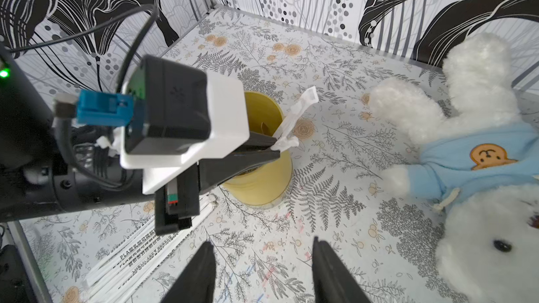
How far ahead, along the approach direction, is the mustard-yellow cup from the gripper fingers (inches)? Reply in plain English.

About 5.9 inches, forward only.

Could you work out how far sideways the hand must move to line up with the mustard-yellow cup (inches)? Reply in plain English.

It comes to 0.3 inches left.

